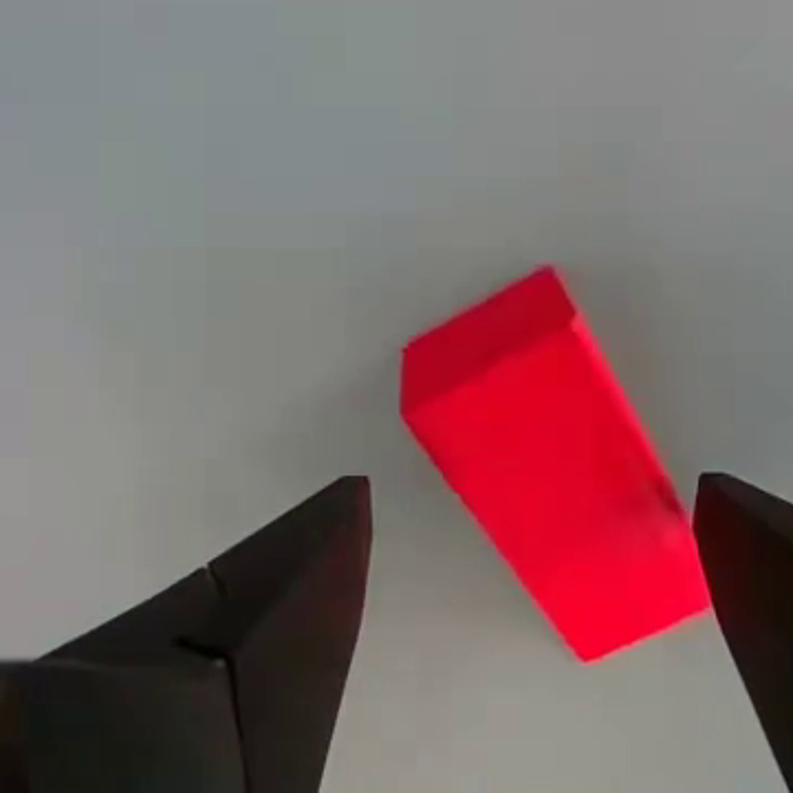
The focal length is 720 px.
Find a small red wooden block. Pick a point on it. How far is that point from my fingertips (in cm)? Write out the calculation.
Where the fingertips would meet: at (552, 518), depth ≈ 10.9 cm
Small red wooden block: at (551, 468), depth ≈ 10.8 cm
Forward = object depth - fingertip depth = 10.8 - 10.9 = -0.1 cm
Right of the fingertips ≈ 0.0 cm
Down from the fingertips ≈ -0.8 cm
Straight-line distance = √(forward² + right² + down²) = √((-0.1)² + 0.0² + (-0.8)²) = 0.8 cm
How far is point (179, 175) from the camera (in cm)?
12.7
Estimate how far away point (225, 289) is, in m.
0.128
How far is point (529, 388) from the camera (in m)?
0.103
